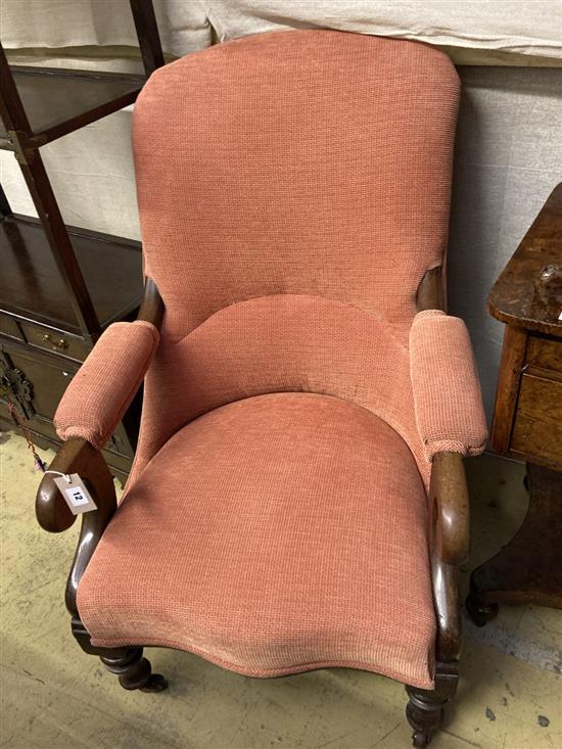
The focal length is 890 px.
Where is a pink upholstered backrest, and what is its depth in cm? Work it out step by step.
Location: (296, 172)
Edge pixels: (140, 215), (453, 129)
Size in pixels = sqrt((453 - 140)^2 + (215 - 129)^2) = 325 px
Actual size: about 51.6 cm
Distance = focal length * actual size / size in pixels = 890 * 51.6 / 325 = 141.3 cm
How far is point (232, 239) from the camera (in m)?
1.486
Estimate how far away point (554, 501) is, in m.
1.621
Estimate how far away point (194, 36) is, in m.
1.554
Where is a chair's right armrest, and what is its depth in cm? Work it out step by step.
Location: (106, 382)
Edge pixels: (65, 440), (146, 321)
Size in pixels = sqrt((146 - 65)^2 + (440 - 321)^2) = 144 px
Actual size: about 22.5 cm
Distance = focal length * actual size / size in pixels = 890 * 22.5 / 144 = 139.1 cm
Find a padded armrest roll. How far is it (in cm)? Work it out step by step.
Location: (446, 385)
Edge pixels: (432, 310), (457, 452)
Size in pixels = sqrt((457 - 432)^2 + (452 - 310)^2) = 144 px
Actual size: about 20.7 cm
Distance = focal length * actual size / size in pixels = 890 * 20.7 / 144 = 127.9 cm
